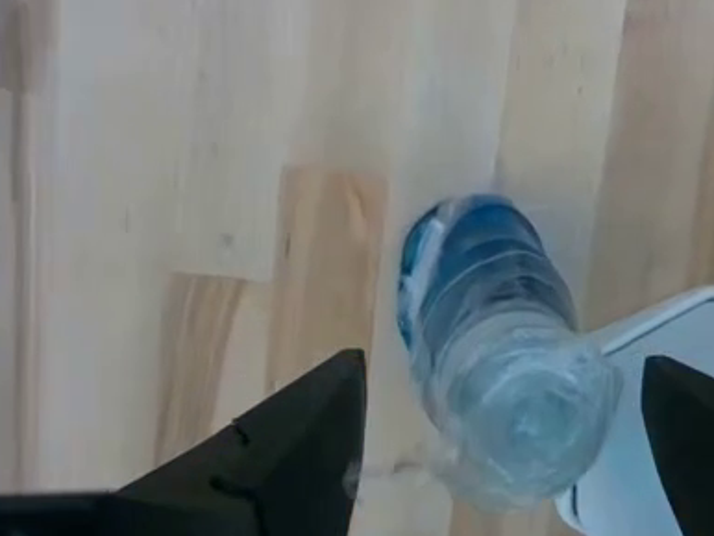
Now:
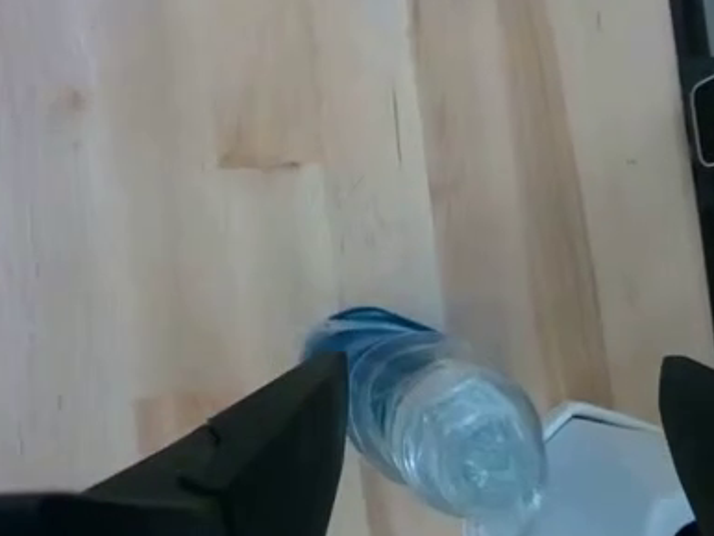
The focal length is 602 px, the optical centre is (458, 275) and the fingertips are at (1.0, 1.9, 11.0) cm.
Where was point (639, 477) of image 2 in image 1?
out of view
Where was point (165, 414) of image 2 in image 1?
[309, 189]
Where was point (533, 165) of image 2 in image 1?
out of view
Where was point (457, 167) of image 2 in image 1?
[662, 0]
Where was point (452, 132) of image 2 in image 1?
out of view
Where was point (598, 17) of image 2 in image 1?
out of view
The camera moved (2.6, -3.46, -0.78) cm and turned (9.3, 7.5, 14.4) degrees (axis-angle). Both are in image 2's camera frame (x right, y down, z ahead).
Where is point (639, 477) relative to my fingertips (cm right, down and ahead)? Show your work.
Match in image 1: out of view, so can't triangulate
Depth ~ 17.1 cm
Right of the camera = (x - centre x) * depth / focal length = (639 - 458) * 17.1 / 602 = 5.1 cm
Down from the camera = (y - centre y) * depth / focal length = (477 - 275) * 17.1 / 602 = 5.7 cm
Offset = (right, down, depth) - fingertips = (5.1, 5.7, 17.1) - (1.0, 1.9, 11.0) = (4.1, 3.8, 6.1) cm
Between the fingers? no
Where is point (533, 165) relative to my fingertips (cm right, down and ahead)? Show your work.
Match in image 1: out of view, so can't triangulate
Depth ~ 29.0 cm
Right of the camera = (x - centre x) * depth / focal length = (533 - 458) * 29.0 / 602 = 3.6 cm
Down from the camera = (y - centre y) * depth / focal length = (165 - 275) * 29.0 / 602 = -5.3 cm
Offset = (right, down, depth) - fingertips = (3.6, -5.3, 29.0) - (1.0, 1.9, 11.0) = (2.6, -7.2, 18.0) cm
Between the fingers? no
